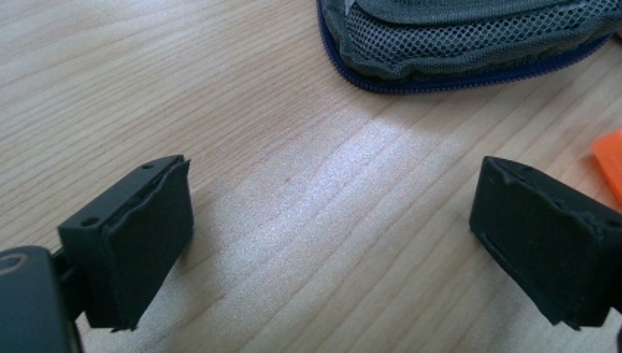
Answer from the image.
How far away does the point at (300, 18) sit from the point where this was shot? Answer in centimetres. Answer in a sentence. In camera coordinates, the point at (300, 18) has a depth of 13.6cm.
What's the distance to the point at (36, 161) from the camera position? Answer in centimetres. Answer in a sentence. In camera coordinates, the point at (36, 161) has a depth of 10.7cm.
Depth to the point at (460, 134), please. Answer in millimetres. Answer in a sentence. The range from the camera to the point at (460, 134) is 113mm.
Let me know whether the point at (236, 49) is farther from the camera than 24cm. No
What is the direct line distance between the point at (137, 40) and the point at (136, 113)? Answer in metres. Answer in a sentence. In the real scene, the point at (137, 40) and the point at (136, 113) are separated by 0.036m, point to point.
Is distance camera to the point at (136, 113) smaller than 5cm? No
